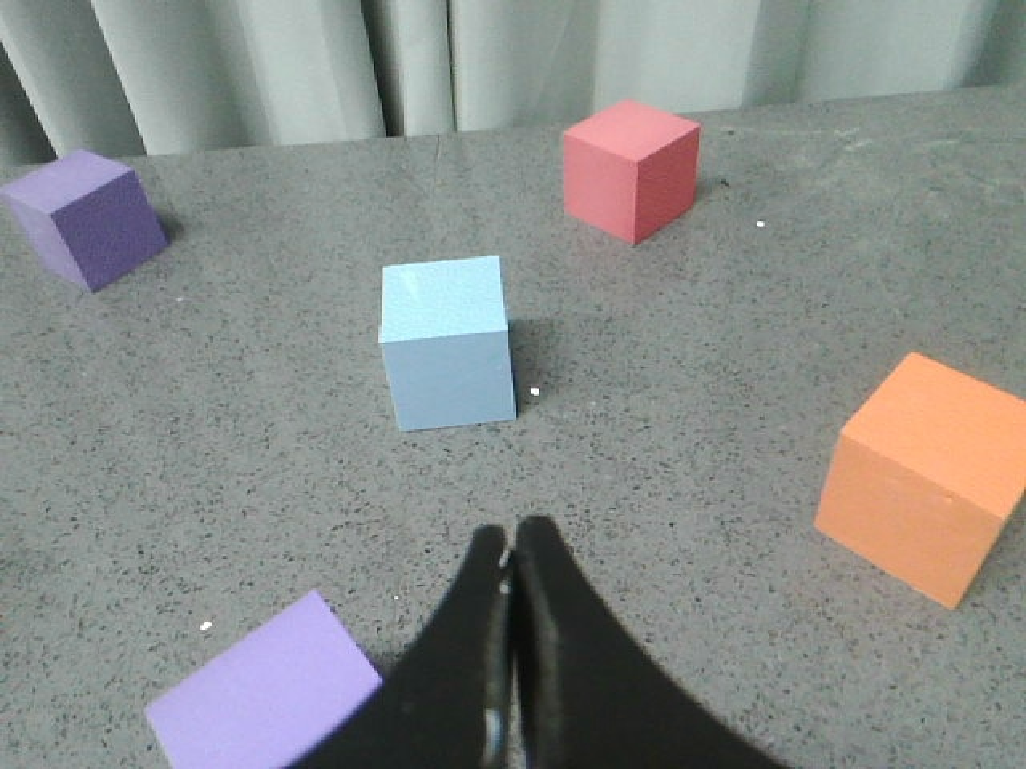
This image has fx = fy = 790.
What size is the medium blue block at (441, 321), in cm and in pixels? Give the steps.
Actual size ~ 8.4 cm
Edges: (436, 261), (452, 425)
Size in pixels = sqrt((452 - 436)**2 + (425 - 261)**2) = 165 px
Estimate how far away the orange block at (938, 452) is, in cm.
31.2
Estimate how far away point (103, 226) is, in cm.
49.8
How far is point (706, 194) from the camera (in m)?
0.541
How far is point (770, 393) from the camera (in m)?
0.402
